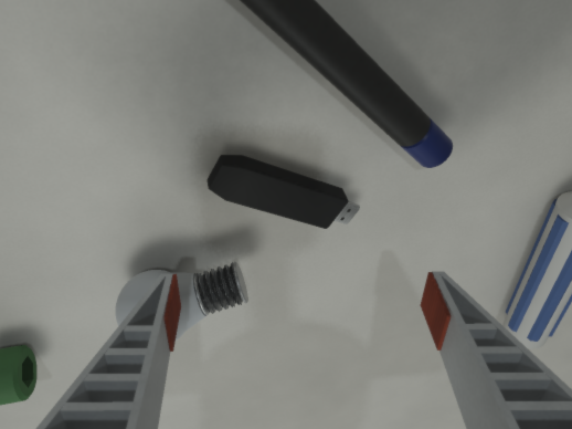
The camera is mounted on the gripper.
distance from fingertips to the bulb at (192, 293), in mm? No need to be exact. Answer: 38 mm
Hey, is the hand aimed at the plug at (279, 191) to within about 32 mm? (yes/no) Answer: yes
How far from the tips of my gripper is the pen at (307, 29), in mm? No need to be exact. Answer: 63 mm
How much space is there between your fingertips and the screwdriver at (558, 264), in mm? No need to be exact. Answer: 107 mm
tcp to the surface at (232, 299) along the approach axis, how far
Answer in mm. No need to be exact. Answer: 16 mm
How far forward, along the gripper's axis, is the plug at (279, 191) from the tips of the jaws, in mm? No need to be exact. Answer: 26 mm
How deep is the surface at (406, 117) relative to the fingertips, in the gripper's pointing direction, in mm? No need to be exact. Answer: 25 mm
